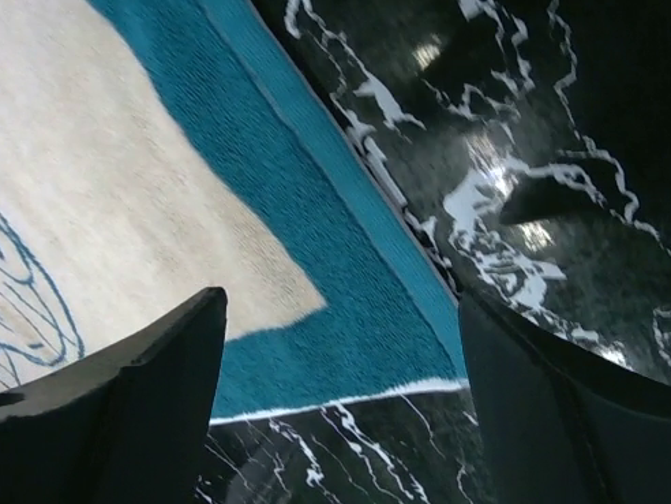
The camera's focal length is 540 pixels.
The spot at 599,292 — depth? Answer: I'd say 15.7 cm.
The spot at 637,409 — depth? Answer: I'd say 6.6 cm.
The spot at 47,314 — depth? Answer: I'd say 36.9 cm.
